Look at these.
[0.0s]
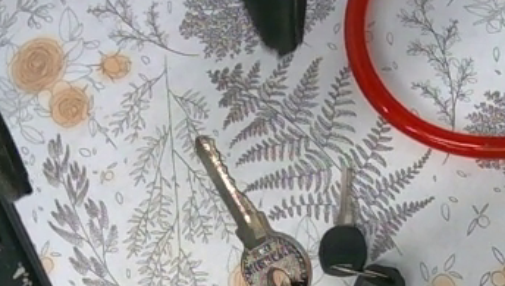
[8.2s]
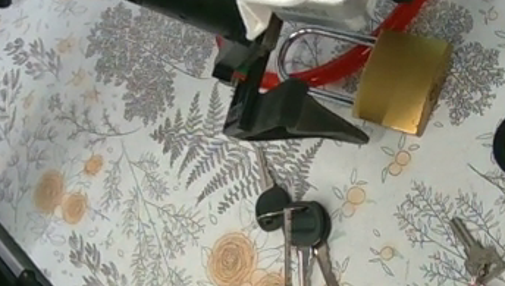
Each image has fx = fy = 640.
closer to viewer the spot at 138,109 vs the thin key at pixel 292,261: thin key at pixel 292,261
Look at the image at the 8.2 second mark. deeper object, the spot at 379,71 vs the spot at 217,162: spot at 217,162
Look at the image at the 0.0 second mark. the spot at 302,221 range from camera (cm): 36.2
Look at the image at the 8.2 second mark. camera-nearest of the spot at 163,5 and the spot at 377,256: spot at 163,5
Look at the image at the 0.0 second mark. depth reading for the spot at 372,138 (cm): 36.9
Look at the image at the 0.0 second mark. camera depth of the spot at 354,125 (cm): 37.4
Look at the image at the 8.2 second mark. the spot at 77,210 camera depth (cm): 53.4
